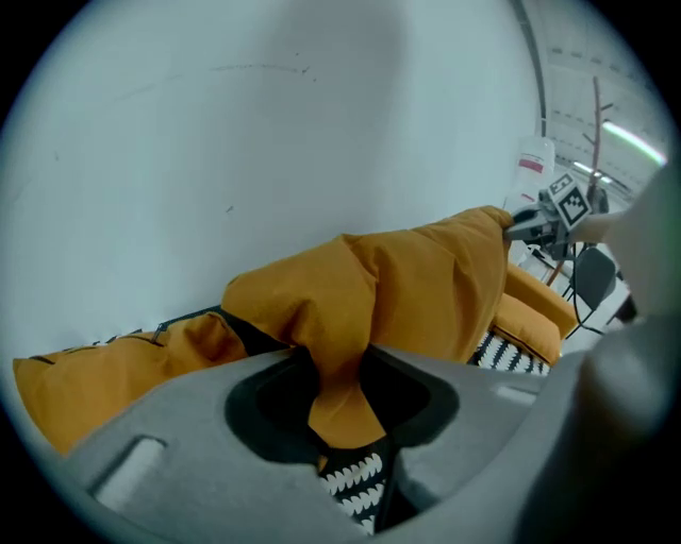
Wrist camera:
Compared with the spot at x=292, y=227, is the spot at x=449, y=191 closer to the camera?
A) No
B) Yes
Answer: A
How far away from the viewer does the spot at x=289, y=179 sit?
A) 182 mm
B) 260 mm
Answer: A
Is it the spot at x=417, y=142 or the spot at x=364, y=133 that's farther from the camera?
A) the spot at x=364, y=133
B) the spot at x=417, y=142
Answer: B
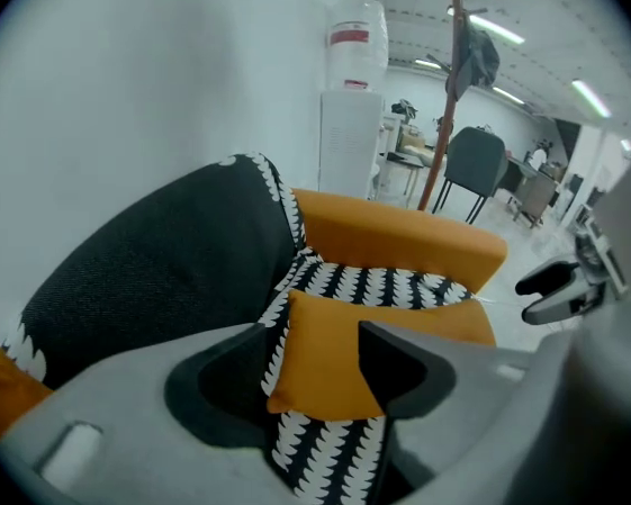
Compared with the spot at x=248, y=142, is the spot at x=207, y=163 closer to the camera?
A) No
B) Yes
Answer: B
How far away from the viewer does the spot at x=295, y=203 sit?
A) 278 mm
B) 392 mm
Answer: B
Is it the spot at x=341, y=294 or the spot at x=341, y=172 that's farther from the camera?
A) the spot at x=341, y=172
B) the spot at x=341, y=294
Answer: A
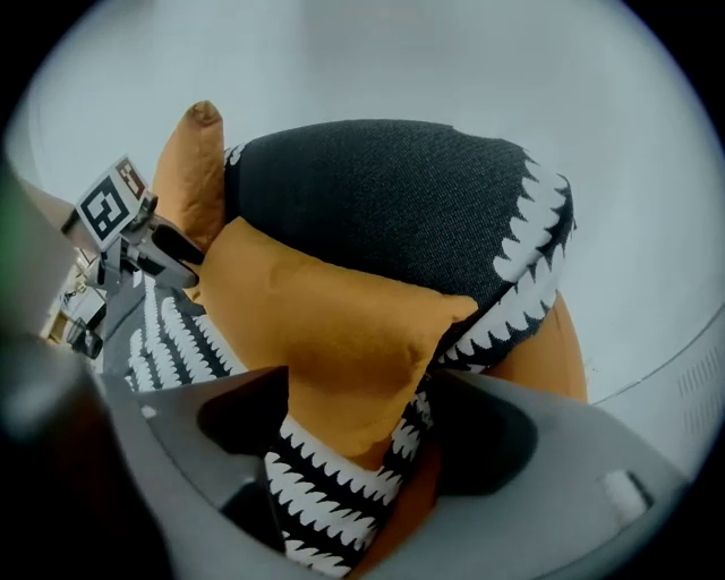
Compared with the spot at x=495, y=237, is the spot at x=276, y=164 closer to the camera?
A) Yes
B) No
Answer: B
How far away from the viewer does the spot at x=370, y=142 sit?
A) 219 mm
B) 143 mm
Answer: B
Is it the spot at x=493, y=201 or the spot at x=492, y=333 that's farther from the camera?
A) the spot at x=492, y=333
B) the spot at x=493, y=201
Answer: A
